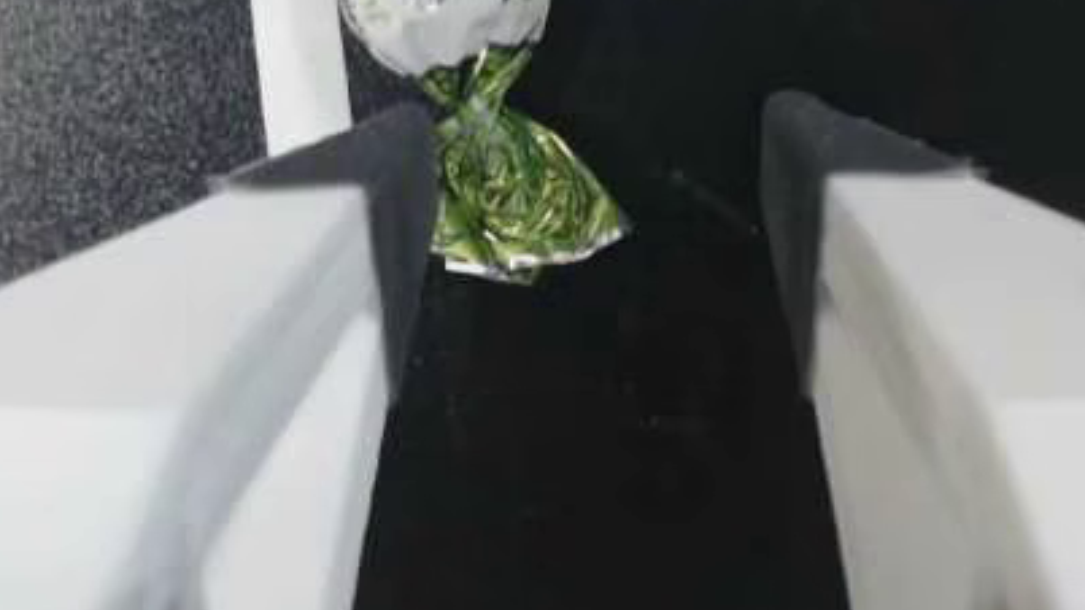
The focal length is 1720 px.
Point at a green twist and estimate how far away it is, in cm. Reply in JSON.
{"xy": [524, 209], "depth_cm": 15.6}
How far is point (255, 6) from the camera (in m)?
0.17
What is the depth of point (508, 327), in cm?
17.2
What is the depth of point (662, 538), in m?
0.17
